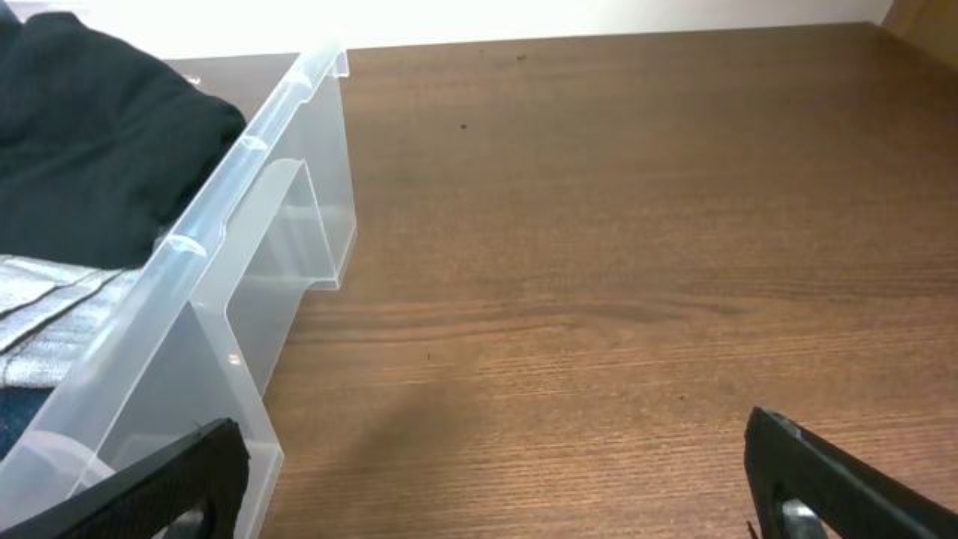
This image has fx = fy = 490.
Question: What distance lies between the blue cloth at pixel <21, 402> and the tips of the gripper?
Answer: approximately 0.174m

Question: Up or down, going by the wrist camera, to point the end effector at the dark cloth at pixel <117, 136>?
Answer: up

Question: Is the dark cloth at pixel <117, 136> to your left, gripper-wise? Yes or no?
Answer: yes

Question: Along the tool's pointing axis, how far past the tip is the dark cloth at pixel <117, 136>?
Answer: approximately 0.148m

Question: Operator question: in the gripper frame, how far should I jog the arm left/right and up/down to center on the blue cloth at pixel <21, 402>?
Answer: left 0.158m; down 0.041m

